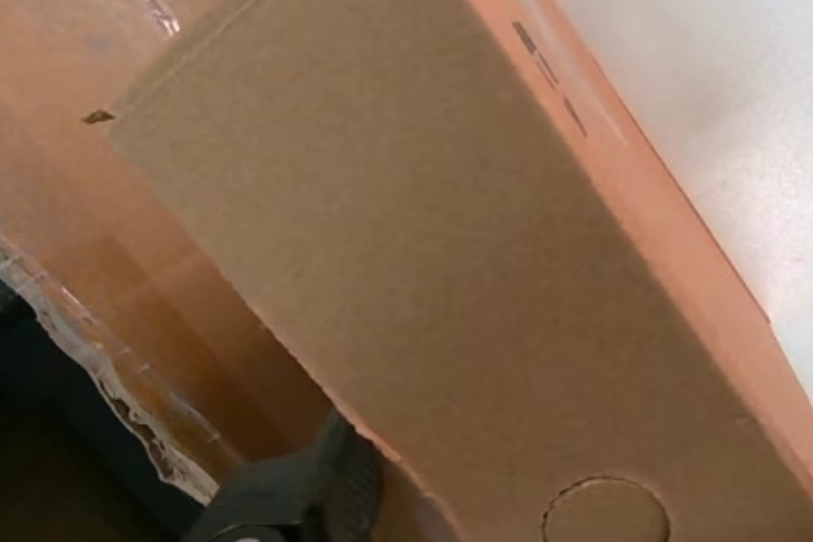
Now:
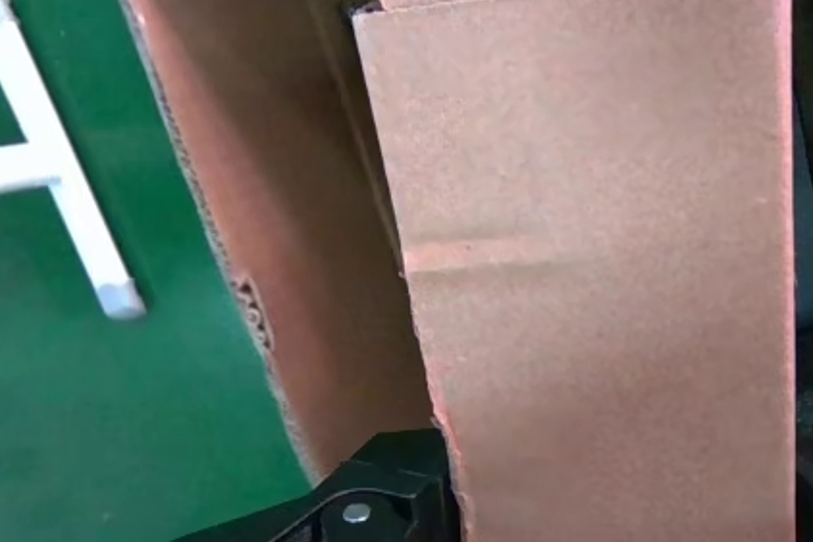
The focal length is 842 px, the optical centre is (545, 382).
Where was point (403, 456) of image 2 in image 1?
on the gripper
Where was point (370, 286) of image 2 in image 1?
out of view
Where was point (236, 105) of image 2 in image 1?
out of view
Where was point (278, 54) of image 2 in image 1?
out of view
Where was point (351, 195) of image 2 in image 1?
out of view
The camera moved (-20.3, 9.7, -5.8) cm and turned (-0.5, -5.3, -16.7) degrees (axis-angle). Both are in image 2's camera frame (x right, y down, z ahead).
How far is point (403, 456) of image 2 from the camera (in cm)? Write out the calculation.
Same point in image 1: it moves with the camera, so can't triangulate
Depth by eye: about 14.2 cm
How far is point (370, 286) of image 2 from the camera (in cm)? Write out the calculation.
Same point in image 1: out of view, so can't triangulate
Depth by eye: about 44.1 cm
